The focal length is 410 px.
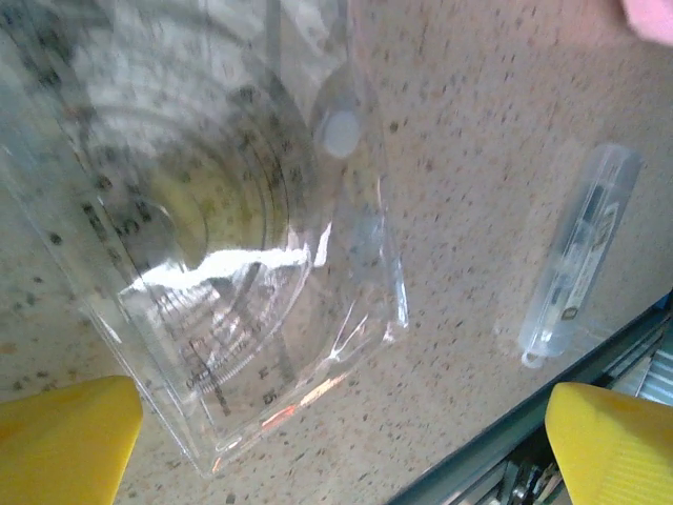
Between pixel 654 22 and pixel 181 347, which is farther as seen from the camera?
pixel 654 22

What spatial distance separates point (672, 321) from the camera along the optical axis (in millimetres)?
567

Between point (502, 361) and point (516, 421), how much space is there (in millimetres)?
83

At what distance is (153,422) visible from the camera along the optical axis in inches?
4.42

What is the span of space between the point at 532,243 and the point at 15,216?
0.22 metres

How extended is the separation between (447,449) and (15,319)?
0.23 metres

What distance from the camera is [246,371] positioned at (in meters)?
0.13

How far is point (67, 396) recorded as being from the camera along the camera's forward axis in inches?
3.13

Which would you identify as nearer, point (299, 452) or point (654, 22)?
point (299, 452)

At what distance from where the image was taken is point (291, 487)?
161 mm

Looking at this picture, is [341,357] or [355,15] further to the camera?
[341,357]

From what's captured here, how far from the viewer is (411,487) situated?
0.23 metres

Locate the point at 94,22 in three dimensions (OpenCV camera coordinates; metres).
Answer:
(-0.045, -0.043, 0.075)

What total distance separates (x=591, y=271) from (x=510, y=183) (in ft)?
0.33

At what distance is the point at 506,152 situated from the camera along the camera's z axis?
17.5 cm

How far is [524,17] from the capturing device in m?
0.15

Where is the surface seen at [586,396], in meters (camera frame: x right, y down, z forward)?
(0.050, 0.029, 0.081)
